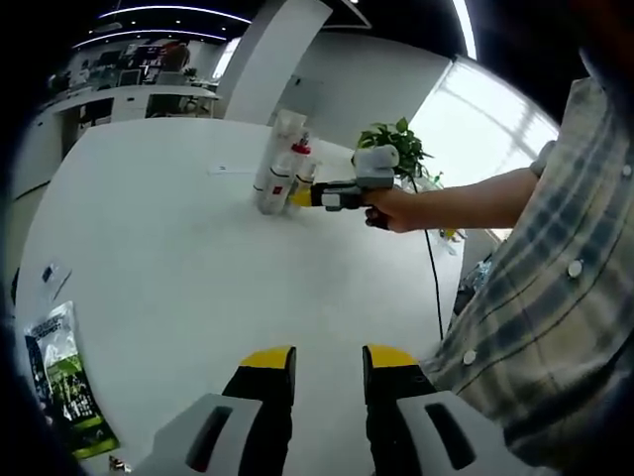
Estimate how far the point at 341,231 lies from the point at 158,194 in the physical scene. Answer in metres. About 0.379 metres, straight-line.
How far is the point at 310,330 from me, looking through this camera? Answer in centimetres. Estimated at 24.2 centimetres.
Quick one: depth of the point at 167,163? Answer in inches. The camera is 13.6 inches from the point at 167,163.
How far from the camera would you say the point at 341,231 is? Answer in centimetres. Looks like 45.5 centimetres.
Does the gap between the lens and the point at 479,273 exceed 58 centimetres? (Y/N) Y
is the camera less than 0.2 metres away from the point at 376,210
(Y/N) N
